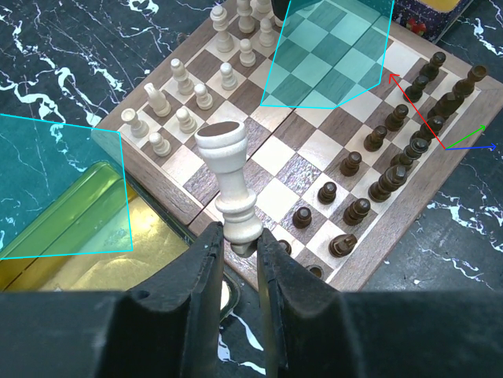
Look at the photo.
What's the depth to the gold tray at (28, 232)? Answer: 29.0 cm
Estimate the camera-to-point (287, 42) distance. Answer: 34.7 cm
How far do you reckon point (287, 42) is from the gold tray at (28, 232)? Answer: 30.2 cm
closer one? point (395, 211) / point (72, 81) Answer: point (395, 211)
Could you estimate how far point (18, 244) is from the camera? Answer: 28.9 cm
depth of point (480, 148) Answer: 32.5 cm
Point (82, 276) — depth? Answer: 31.3 cm
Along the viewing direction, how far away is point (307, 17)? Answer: 35.3 cm
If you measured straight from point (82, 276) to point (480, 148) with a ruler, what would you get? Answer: 39.6 cm
